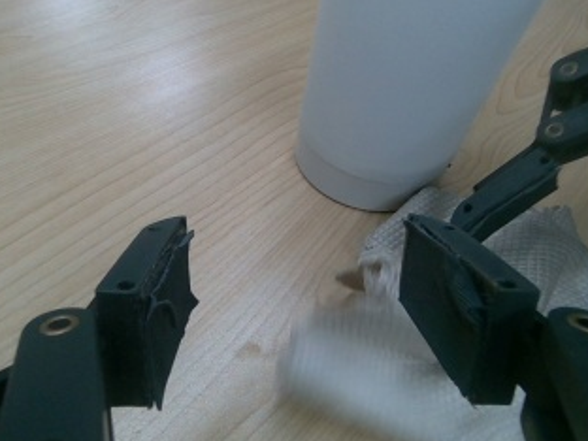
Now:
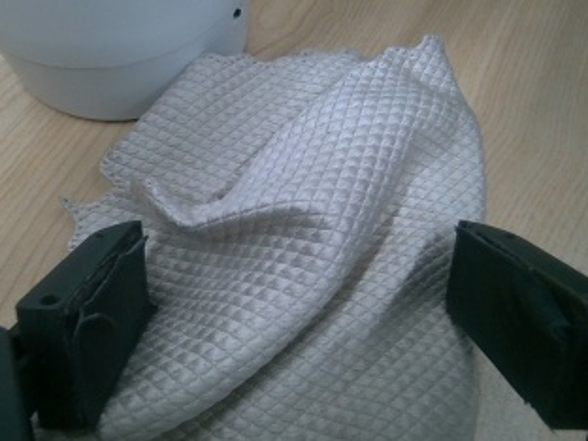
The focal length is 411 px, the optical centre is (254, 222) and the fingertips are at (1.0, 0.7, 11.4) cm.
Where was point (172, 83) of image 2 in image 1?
[410, 197]
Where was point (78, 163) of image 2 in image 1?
[337, 229]
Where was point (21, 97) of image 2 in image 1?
[301, 181]
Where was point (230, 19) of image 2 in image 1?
[444, 168]
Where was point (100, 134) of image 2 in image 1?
[350, 215]
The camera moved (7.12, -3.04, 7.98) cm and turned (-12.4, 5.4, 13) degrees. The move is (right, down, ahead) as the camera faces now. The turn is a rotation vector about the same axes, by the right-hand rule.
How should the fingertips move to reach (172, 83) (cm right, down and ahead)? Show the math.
In image 1: (410, 197)
Lens distortion: small
Without the rotation = (410, 197) rotated by (12.4, -5.4, -13) degrees = (353, 77)
Parallax in x = 353 − 172 = 181 px
Pixels from centre = 353 − 254 = 99 px
Depth = (focal length × move right − pixels from centre × move ahead) ÷ parallax = (411 × 7.12 − 99 × 7.98) ÷ 181 = (2926.32 − 790.02) ÷ 181 = 2136.3 ÷ 181 = 11.8 cm
Right of the camera = (x − centre x) × depth ÷ focal length = (172 − 254) × 11.8 ÷ 411 = -2.4 cm
Down from the camera = (y − centre y) × depth ÷ focal length = (83 − 222) × 11.8 ÷ 411 = -4.0 cm
Offset = (right, down, depth) − fingertips = (-2.4, -4.0, 11.8) − (1.0, 0.7, 11.4) = (-3.4, -4.7, 0.4) cm
Between the fingers? no
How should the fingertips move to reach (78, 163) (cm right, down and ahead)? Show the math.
In image 1: (337, 229)
Lens distortion: small
Without the rotation = (337, 229) rotated by (12.4, -5.4, -13) degrees = (288, 125)
Parallax in x = 288 − 78 = 210 px
Pixels from centre = 288 − 254 = 34 px
Depth = (focal length × move right − pixels from centre × move ahead) ÷ parallax = (411 × 7.12 − 34 × 7.98) ÷ 210 = (2926.32 − 271.32) ÷ 210 = 2655 ÷ 210 = 12.6 cm
Right of the camera = (x − centre x) × depth ÷ focal length = (78 − 254) × 12.6 ÷ 411 = -5.4 cm
Down from the camera = (y − centre y) × depth ÷ focal length = (163 − 222) × 12.6 ÷ 411 = -1.8 cm
Offset = (right, down, depth) − fingertips = (-5.4, -1.8, 12.6) − (1.0, 0.7, 11.4) = (-6.4, -2.5, 1.2) cm
Between the fingers? no
